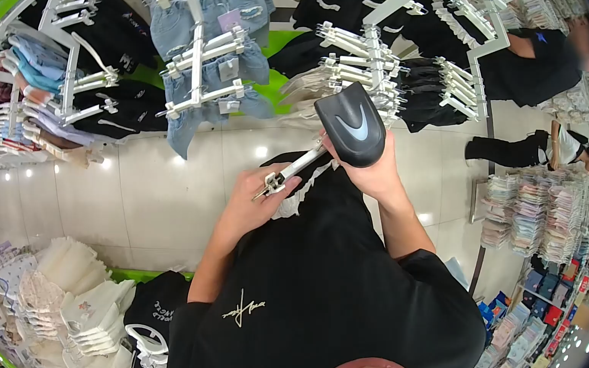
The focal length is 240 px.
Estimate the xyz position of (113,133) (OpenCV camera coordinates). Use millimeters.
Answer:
(-683, -191, 680)

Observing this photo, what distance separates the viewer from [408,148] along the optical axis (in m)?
1.56

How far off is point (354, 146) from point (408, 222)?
7.16 inches

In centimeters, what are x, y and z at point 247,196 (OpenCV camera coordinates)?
(-6.9, 1.8, 34.1)

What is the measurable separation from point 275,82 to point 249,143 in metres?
0.51

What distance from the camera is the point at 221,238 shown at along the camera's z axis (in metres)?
0.37

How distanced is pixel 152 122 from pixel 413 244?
3.341 feet

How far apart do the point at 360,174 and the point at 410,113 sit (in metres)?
0.73

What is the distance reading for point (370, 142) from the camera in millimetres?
266

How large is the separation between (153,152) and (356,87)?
153.8cm

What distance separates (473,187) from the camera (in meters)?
1.85

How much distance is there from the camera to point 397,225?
362 mm

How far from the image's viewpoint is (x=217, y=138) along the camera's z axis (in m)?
1.46

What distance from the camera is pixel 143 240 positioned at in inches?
54.83

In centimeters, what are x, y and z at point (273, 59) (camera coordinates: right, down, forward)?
(-6.7, -42.7, 72.7)

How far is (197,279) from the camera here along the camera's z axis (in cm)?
40.8

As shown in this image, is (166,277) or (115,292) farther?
(166,277)

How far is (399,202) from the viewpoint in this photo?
33.1 centimetres

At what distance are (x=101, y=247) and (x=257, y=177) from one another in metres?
1.88
